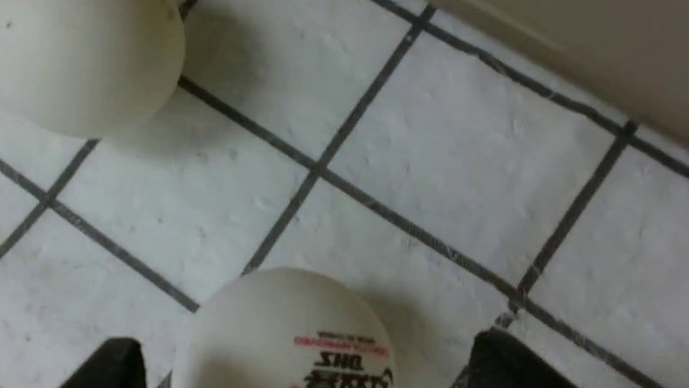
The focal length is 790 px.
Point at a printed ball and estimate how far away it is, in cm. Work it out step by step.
Position in the image: (285, 383)
Endpoints: (173, 379), (396, 379)
Apparent size = 396 - 173 = 223 px
Physical size ~ 3.9 cm
Depth = focal length * physical size / apparent size = 790 * 3.9 / 223 = 13.8 cm
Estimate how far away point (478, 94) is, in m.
0.172
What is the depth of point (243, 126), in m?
0.181
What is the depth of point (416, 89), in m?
0.175
